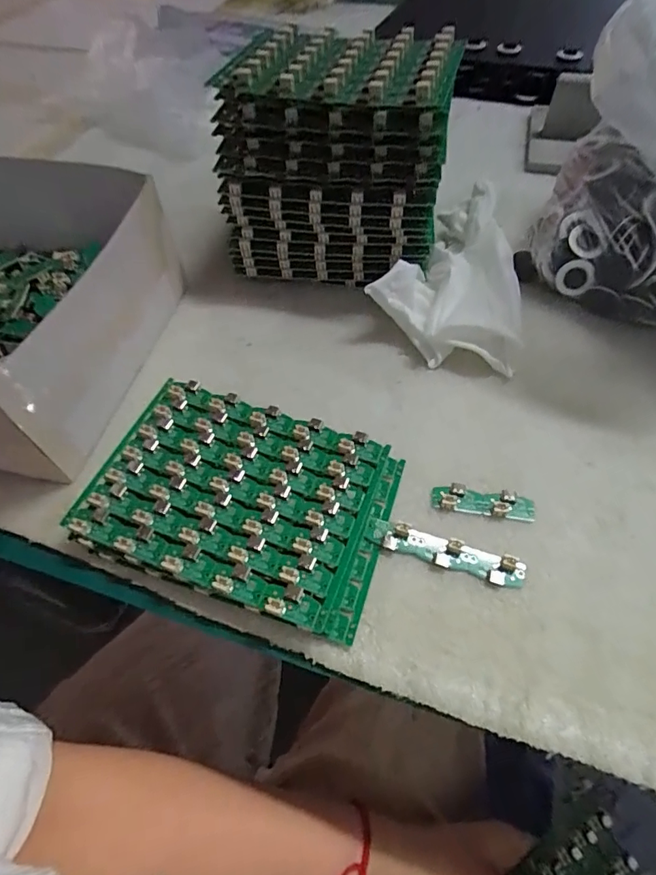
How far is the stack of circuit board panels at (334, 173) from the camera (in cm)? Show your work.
Endpoints: (331, 29), (331, 283)
True span ≈ 20.2 cm
Span in pixels = 283 - 29 = 254 px
Focal length ≈ 480 px
Distance from the camera = focal length × true span / span in pixels = 480 × 20.2 / 254 = 38.2 cm
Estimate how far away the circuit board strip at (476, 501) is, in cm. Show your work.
Endpoints: (430, 494), (534, 509)
True span ≈ 6.3 cm
Span in pixels = √((534 - 430)² + (509 - 494)²) = 105 px
Distance from the camera = focal length × true span / span in pixels = 480 × 6.3 / 105 = 28.8 cm
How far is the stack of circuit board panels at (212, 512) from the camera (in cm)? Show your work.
Endpoints: (99, 469), (374, 572)
True span ≈ 17.5 cm
Span in pixels = √((374 - 99)² + (572 - 469)²) = 294 px
Distance from the camera = focal length × true span / span in pixels = 480 × 17.5 / 294 = 28.6 cm
